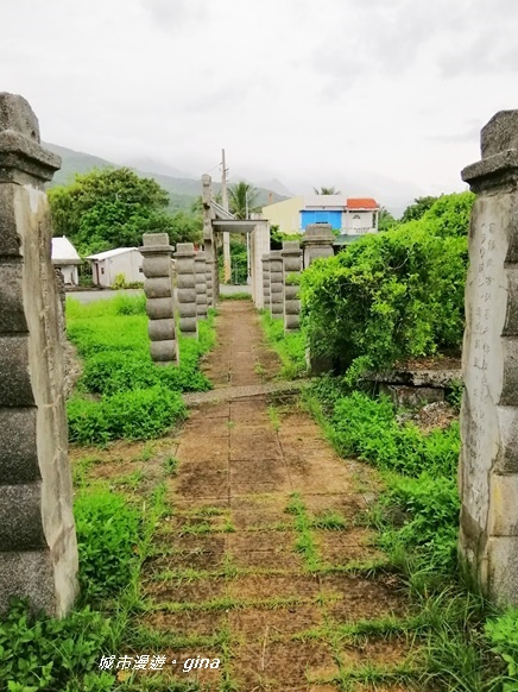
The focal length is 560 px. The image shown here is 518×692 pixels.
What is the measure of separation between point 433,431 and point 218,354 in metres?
6.18

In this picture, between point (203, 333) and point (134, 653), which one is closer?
point (134, 653)

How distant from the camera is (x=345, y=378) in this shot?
245 inches

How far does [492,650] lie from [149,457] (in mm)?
3380

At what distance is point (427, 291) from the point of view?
598 cm

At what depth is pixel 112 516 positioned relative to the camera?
3513mm

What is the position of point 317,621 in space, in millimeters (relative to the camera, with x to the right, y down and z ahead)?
(288, 1346, 2753)

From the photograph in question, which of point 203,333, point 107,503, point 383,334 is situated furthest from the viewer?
point 203,333

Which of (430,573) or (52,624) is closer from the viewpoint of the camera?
(52,624)

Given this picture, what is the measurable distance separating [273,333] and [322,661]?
33.2ft

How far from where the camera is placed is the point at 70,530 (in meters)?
2.85

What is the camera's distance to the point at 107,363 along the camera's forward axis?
7.76 metres

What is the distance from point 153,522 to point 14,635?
141cm

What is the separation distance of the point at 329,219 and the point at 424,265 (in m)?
35.3

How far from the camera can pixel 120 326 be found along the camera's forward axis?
12.1 meters

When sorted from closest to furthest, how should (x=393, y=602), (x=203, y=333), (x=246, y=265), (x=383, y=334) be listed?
1. (x=393, y=602)
2. (x=383, y=334)
3. (x=203, y=333)
4. (x=246, y=265)

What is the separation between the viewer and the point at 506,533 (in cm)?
259

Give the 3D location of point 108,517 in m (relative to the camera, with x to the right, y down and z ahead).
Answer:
(-0.94, 1.07, 3.52)

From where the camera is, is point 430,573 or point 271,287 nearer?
point 430,573

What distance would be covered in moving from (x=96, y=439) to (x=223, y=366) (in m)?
4.00

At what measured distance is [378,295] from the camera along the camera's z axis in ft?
18.6

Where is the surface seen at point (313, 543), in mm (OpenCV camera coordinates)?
(333, 1219, 3471)

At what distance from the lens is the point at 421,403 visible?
18.2ft
